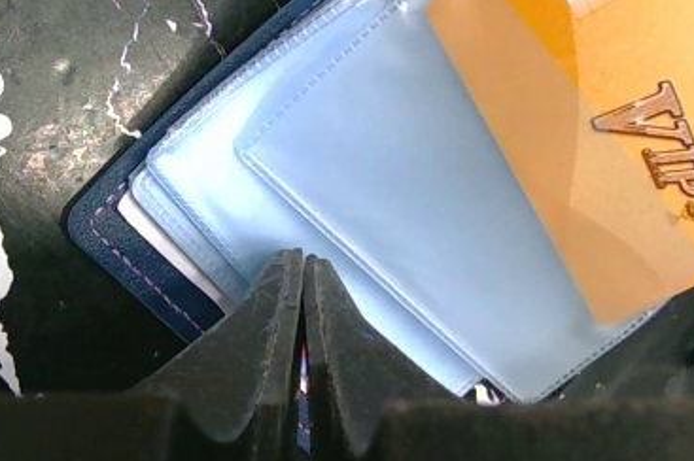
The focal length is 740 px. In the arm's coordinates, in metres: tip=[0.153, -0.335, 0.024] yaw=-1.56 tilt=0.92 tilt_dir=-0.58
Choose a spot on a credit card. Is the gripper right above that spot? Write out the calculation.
Credit card: at (594, 44)
Where the gripper would land: (267, 261)
Error right in the picture ≈ 0.034 m
Error up in the picture ≈ 0.046 m
Picture right, in the arm's axes = (cos(yaw), sin(yaw)) = (cos(-1.56), sin(-1.56)) = (0.011, -1.000)
Picture up, in the arm's axes = (-sin(yaw), cos(yaw)) = (1.000, 0.011)
Move = error right · picture right + error up · picture up = 0.034 · (0.011, -1.000) + 0.046 · (1.000, 0.011) = (0.046, -0.033) m
Goal = tip + move = (0.153, -0.335) + (0.046, -0.033) = (0.199, -0.368) m
Length of the move = √(0.046² + (-0.033)²) = 0.057 m
Lined up (within 0.02 m)? 0.057 ≥ 0.02, so no
